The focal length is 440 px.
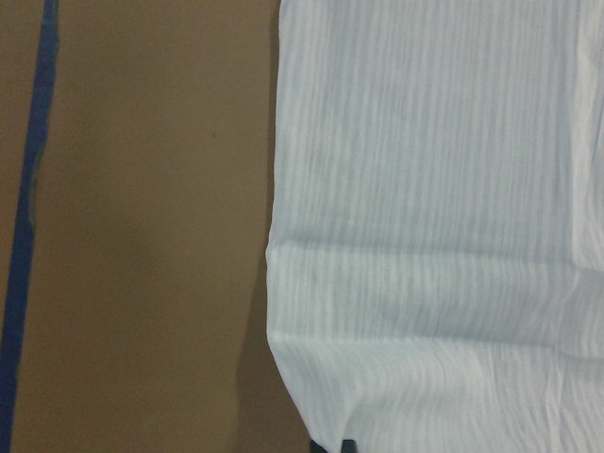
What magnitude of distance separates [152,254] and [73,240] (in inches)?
1.45

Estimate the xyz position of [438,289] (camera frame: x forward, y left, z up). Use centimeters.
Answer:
(20.8, -6.4, -2.9)

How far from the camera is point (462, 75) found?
217 millimetres

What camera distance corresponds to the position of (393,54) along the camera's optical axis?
0.710 feet

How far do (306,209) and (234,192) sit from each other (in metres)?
0.04

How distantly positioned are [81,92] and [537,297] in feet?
0.78

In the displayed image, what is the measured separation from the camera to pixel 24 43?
0.21 m

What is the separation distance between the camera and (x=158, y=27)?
0.21 meters

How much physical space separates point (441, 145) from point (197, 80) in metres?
0.12

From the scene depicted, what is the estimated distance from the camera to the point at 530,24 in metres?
0.22

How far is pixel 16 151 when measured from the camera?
0.20 meters

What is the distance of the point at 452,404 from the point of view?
0.20 meters

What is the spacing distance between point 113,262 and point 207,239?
0.144ft

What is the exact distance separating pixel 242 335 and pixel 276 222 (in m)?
0.06

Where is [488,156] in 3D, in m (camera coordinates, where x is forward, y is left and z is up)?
(0.215, -0.091, 0.036)

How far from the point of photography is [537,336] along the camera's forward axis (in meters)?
0.21

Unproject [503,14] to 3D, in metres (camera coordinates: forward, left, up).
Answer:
(0.221, -0.101, 0.108)

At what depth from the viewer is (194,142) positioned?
0.21 metres
